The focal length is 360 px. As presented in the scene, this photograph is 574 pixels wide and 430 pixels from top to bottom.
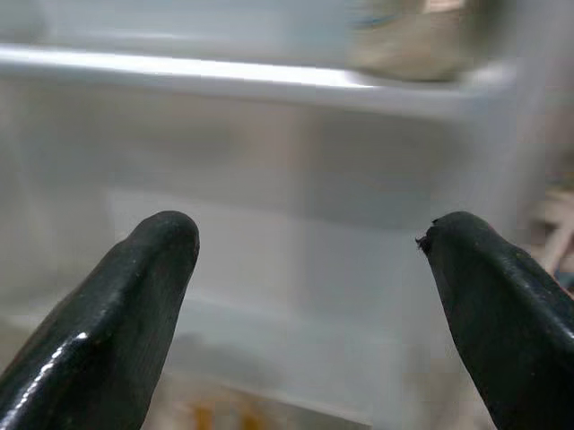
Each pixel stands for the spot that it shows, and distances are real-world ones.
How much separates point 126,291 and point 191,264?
3.3cm

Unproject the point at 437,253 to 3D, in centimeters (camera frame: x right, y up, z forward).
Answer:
(3.9, -1.1, 9.4)

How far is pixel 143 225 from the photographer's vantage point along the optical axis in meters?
0.086

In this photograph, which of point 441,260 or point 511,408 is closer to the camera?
point 511,408

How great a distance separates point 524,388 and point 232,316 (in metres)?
0.235

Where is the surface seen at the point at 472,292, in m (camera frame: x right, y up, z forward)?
(0.040, -0.018, 0.079)

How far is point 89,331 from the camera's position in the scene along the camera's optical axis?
0.057 metres

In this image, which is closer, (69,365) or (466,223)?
(69,365)

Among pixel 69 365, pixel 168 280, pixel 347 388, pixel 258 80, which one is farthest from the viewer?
pixel 347 388

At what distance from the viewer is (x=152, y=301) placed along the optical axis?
70 millimetres

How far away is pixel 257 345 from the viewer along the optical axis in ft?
0.883

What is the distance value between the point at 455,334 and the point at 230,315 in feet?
0.712

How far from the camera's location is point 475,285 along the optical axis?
0.077 metres

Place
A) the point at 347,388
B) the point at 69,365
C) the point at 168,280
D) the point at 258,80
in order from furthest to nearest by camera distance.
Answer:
the point at 347,388 > the point at 258,80 > the point at 168,280 > the point at 69,365

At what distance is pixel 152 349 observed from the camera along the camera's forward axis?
71 millimetres

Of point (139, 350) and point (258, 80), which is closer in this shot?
point (139, 350)

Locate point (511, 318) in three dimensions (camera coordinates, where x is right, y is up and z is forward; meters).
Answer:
(0.041, -0.020, 0.066)

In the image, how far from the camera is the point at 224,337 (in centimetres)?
27.4

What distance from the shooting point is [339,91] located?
0.505ft

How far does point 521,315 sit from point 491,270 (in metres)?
0.011

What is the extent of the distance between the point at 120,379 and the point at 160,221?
0.119ft

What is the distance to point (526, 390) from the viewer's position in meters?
0.063
